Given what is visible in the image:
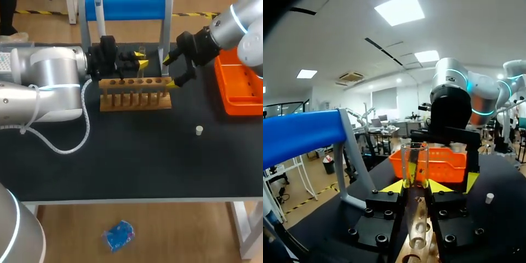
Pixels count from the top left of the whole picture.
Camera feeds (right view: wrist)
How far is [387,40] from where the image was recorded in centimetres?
189.3

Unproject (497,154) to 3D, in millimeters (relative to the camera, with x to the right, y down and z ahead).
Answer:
(1695, 368, 1342)

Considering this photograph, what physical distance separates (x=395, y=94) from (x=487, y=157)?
5556 millimetres

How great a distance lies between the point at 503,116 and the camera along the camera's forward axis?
1522mm

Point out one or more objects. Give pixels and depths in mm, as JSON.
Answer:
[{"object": "test tube", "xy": [414, 181], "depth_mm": 94}]

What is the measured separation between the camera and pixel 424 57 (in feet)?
8.649

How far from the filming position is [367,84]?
4597 mm

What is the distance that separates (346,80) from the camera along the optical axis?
149.39 inches

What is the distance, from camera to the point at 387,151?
2883 mm

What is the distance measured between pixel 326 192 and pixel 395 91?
5245 mm

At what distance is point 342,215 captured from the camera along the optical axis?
24.0 cm

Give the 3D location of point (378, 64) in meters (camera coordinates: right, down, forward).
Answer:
(-0.561, -1.998, 3.060)

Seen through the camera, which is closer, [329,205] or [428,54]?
[329,205]

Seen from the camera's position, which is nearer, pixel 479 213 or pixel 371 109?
pixel 479 213

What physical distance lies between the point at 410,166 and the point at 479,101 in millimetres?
296

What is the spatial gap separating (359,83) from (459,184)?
4.947 metres

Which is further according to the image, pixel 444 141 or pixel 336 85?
pixel 336 85

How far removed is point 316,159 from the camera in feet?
9.959
